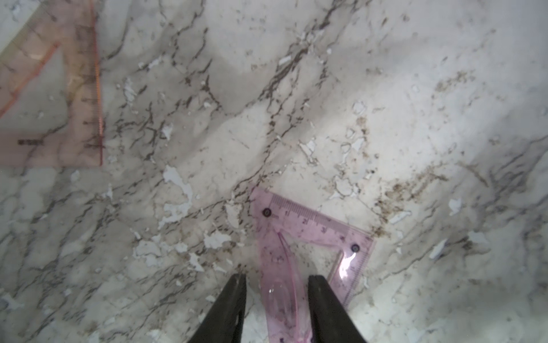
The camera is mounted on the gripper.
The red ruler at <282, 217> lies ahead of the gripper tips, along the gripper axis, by 0.015m.
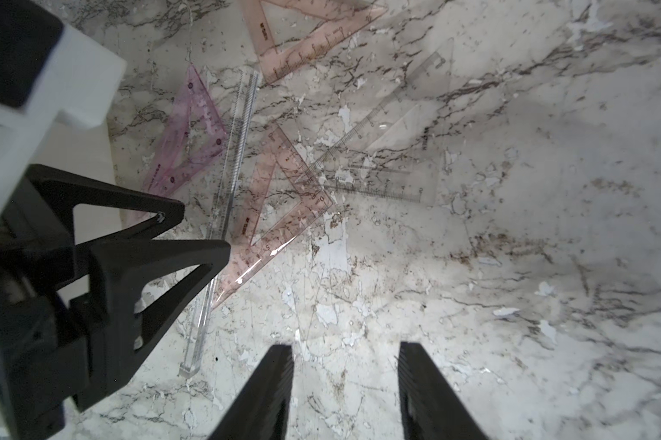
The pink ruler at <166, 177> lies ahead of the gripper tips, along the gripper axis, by 0.144m.
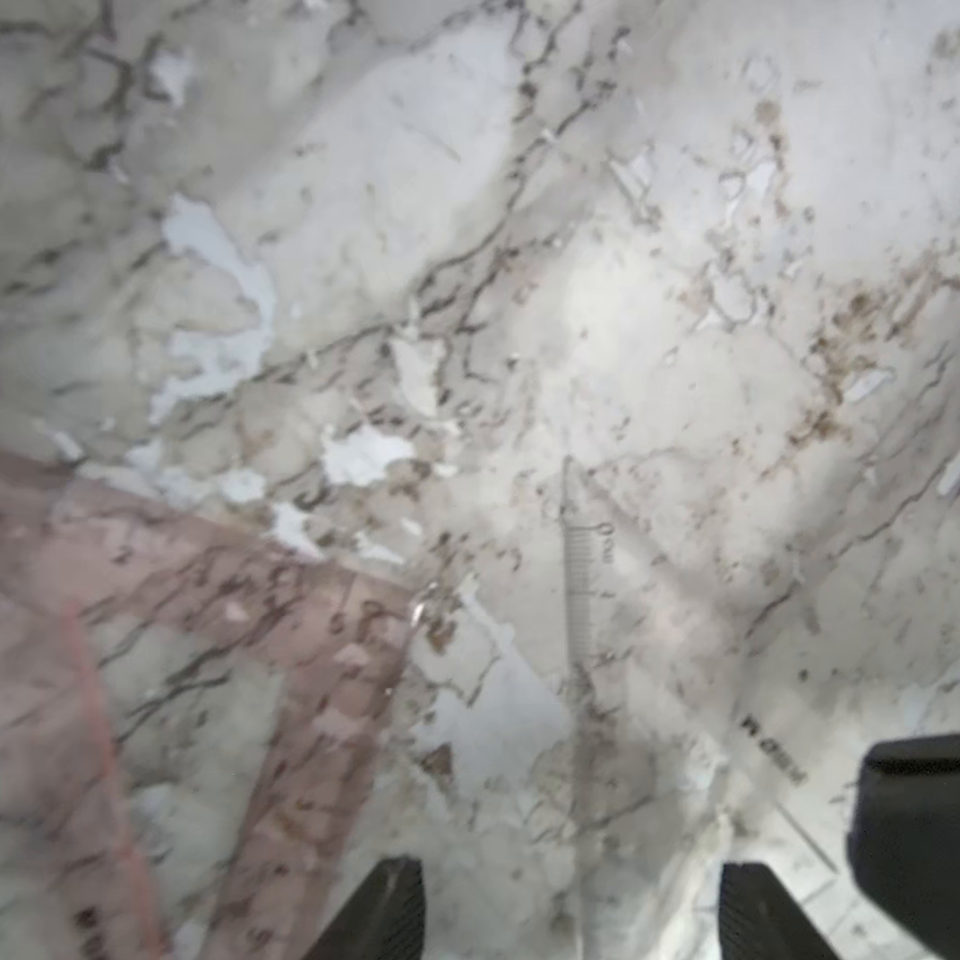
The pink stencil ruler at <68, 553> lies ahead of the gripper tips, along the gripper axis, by 0.013m.
